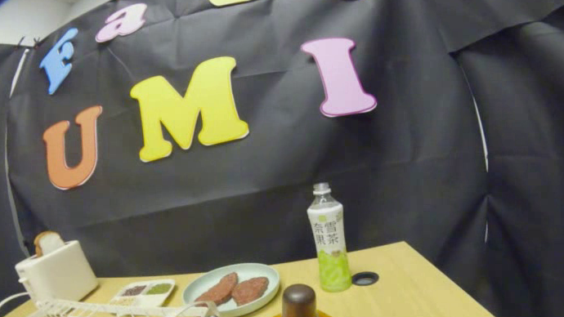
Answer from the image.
the drink bottle at pixel 329,238 camera range	414 mm
viewer distance to the spoon at pixel 299,310	87 mm
the surface at 256,291 or the small sauce tray at pixel 145,289 in front	the surface at 256,291
the pale green plate at pixel 231,287 depth estimate	468 mm
the surface at 489,259 camera distance	620 mm
range to the surface at 300,46	754 mm
sensor-to-surface at 99,167 distance	735 mm
